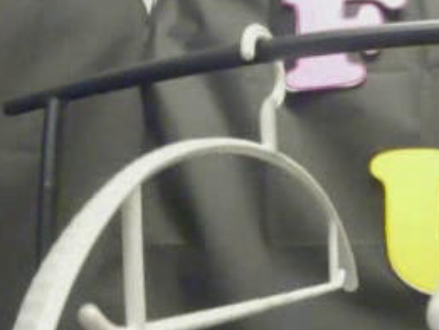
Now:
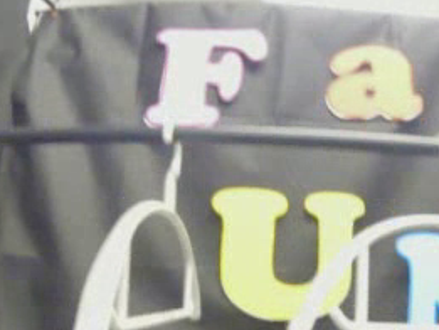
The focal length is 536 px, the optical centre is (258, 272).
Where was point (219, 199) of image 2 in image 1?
[378, 163]
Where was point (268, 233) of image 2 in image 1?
[436, 196]
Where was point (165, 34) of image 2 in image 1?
out of view
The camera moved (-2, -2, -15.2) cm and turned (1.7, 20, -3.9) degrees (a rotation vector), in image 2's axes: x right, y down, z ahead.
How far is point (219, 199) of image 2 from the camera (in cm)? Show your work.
Same point in image 1: (378, 163)
Lens distortion: too large to triangulate
Depth by eye ≈ 114.0 cm
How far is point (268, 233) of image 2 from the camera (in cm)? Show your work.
Same point in image 1: (436, 196)
Lens distortion: too large to triangulate
Depth by eye ≈ 112.4 cm
